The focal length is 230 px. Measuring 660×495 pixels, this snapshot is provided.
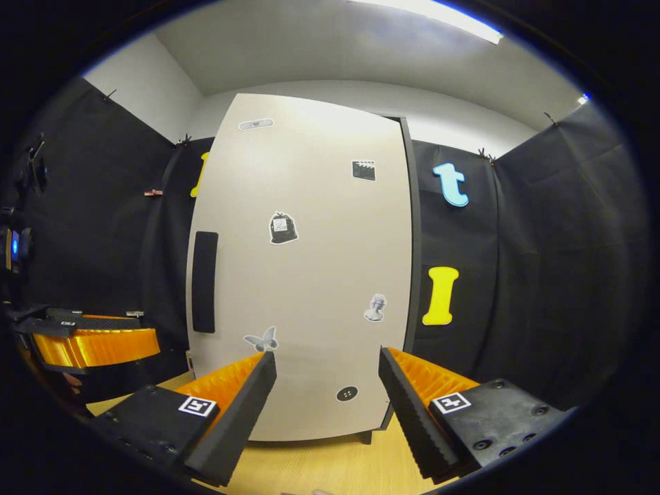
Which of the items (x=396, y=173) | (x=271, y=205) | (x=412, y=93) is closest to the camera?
(x=271, y=205)

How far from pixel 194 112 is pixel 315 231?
1.610 metres

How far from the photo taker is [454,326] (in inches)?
34.62

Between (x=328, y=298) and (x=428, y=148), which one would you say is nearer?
(x=328, y=298)

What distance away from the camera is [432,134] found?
1.165 m

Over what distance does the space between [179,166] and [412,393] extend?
1.434m

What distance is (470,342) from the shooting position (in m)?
0.857

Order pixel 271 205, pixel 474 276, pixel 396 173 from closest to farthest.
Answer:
pixel 271 205 < pixel 396 173 < pixel 474 276

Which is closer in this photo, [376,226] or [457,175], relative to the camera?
[376,226]

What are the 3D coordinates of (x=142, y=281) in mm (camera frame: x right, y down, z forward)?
(-985, 197, 839)

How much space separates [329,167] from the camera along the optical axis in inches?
13.50

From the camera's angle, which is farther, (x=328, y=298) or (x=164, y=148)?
(x=164, y=148)

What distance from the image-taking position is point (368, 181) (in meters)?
0.355

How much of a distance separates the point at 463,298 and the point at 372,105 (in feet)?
4.965

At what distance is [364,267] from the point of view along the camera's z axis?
33.7 cm

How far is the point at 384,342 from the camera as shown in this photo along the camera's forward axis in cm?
33.1

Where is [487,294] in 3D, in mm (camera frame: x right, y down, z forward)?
(795, 262, 885)

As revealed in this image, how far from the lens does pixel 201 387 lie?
77 millimetres

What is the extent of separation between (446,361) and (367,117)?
1176mm

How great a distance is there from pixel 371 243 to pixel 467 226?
33.68 inches

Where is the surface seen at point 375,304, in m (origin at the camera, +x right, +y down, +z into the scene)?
(0.073, 0.102, 0.335)

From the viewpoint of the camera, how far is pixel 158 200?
3.062 feet
